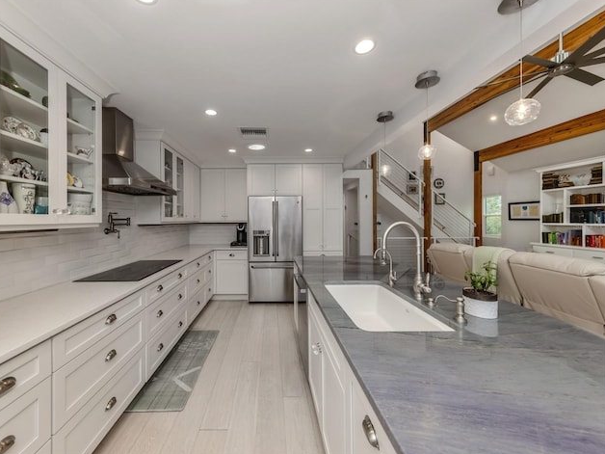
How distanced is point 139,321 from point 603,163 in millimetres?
6205

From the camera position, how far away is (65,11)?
4.27 feet

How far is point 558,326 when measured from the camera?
3.55 ft

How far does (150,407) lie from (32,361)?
113 cm

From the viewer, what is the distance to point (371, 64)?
5.78ft

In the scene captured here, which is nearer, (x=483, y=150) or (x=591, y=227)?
(x=591, y=227)

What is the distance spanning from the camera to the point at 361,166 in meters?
6.25

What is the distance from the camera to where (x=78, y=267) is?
2.17m

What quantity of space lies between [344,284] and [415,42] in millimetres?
1643

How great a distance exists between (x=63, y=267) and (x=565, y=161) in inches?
277

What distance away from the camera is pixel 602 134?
147 inches

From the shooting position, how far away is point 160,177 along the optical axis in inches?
123

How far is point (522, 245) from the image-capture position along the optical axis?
5.30m

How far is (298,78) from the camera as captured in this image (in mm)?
1924

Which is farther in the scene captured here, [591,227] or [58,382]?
[591,227]

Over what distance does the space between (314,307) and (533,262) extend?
1861 millimetres

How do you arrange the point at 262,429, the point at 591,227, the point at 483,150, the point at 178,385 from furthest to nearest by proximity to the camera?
the point at 483,150
the point at 591,227
the point at 178,385
the point at 262,429

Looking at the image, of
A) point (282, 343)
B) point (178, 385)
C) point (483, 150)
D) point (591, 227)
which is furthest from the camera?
point (483, 150)

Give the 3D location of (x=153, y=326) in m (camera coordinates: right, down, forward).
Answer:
(-1.26, 0.84, 2.17)

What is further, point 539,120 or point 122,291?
point 539,120

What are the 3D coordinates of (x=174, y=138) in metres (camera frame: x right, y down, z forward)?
(-1.64, -1.14, 3.27)

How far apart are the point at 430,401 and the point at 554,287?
210 cm

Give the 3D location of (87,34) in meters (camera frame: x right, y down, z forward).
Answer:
(-1.24, -1.11, 1.46)
